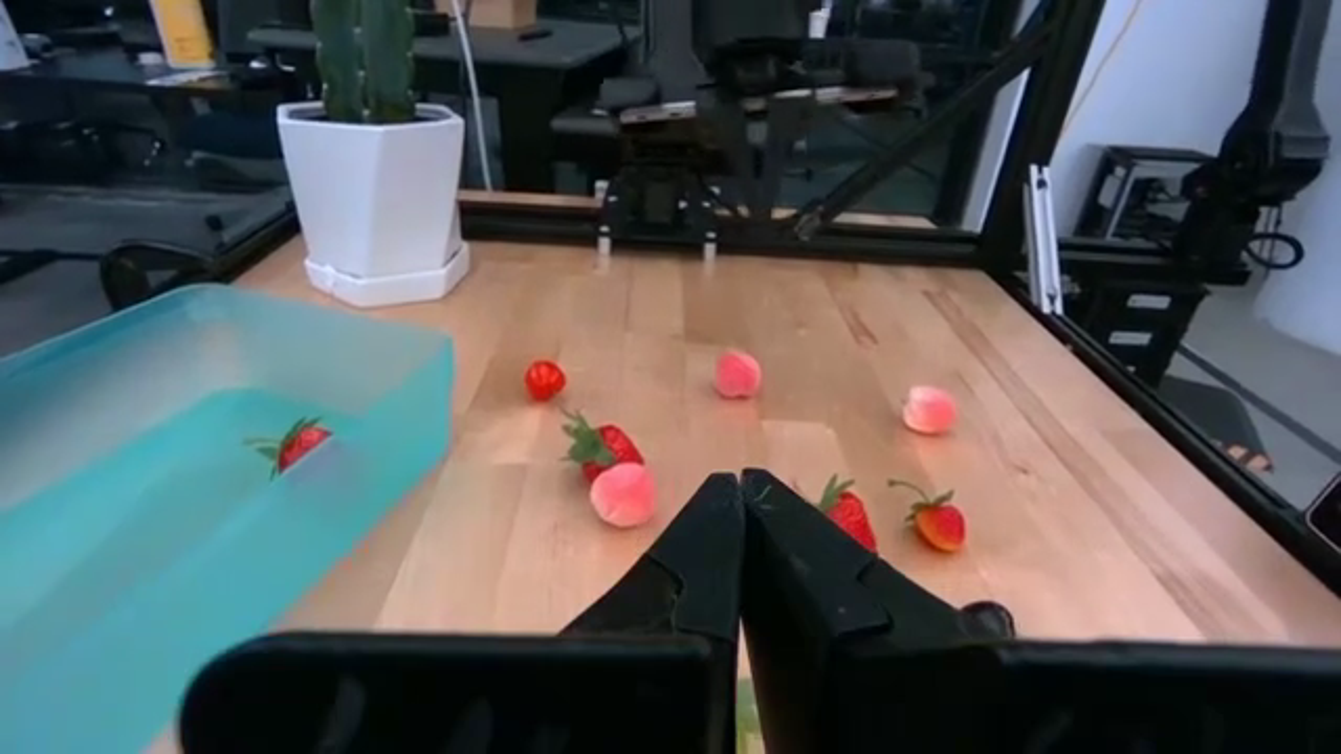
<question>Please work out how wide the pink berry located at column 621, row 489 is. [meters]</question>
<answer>0.032 m wide.</answer>
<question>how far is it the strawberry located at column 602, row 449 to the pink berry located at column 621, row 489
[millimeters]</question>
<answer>Close to 34 mm.</answer>
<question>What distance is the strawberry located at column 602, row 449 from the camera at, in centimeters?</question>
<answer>The camera is 37.1 cm from the strawberry located at column 602, row 449.</answer>
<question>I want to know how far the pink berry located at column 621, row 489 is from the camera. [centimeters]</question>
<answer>Somewhere near 34.5 cm.</answer>
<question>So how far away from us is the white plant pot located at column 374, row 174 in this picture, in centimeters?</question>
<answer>I'd say 49.2 cm.</answer>
